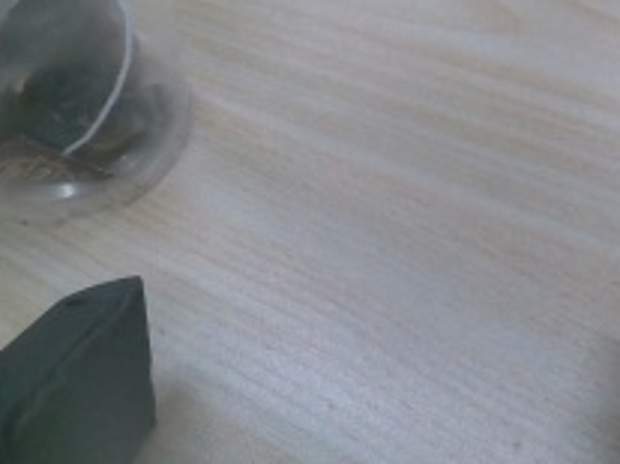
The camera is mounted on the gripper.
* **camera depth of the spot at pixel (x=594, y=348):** 10.4 cm.
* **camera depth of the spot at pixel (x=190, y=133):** 13.4 cm.
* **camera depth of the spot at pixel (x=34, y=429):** 6.3 cm.
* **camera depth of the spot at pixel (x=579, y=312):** 10.8 cm.
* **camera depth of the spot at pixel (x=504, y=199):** 12.1 cm.
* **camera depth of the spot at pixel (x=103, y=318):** 7.9 cm.
